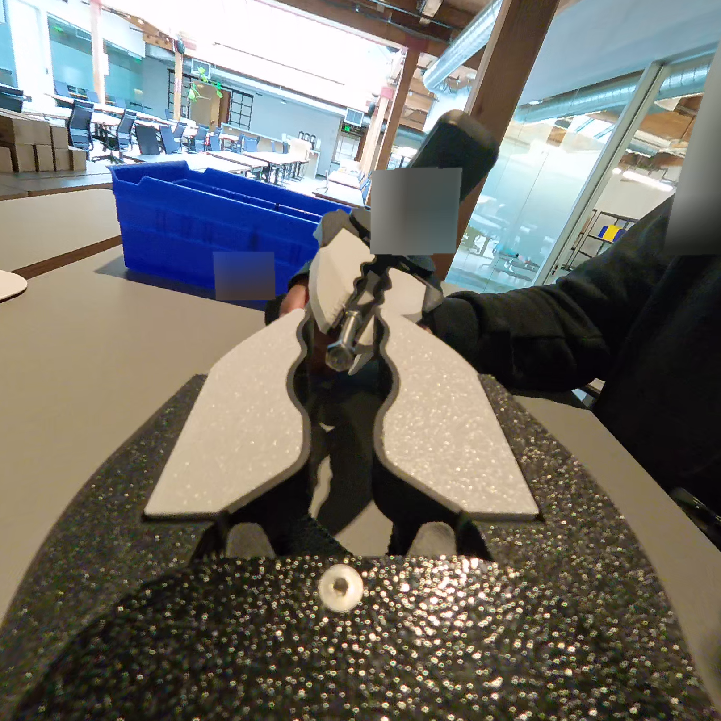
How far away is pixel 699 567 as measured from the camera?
0.837 ft

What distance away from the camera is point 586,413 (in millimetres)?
402

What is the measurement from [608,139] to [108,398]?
3.57m

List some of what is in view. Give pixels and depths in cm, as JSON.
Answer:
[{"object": "grey table", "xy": [78, 357], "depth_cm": 24.4}]

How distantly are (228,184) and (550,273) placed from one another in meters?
3.18

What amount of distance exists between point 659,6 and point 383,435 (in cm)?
396.6

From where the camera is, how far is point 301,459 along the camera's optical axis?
0.07 meters

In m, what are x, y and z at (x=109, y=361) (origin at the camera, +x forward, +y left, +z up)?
(0.251, 0.181, 0.000)

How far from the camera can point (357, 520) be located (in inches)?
8.04

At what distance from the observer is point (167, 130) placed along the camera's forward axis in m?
4.52

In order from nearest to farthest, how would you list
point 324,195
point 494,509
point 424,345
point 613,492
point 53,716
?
1. point 53,716
2. point 494,509
3. point 424,345
4. point 613,492
5. point 324,195

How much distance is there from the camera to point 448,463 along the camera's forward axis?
0.07 metres

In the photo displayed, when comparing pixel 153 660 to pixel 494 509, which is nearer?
pixel 153 660

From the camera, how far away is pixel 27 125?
1.87 m

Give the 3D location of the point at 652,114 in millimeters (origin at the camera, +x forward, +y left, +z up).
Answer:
(3440, -2756, 2346)

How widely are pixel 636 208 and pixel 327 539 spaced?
4998 millimetres

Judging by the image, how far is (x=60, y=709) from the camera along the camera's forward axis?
4.0cm

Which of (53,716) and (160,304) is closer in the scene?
(53,716)
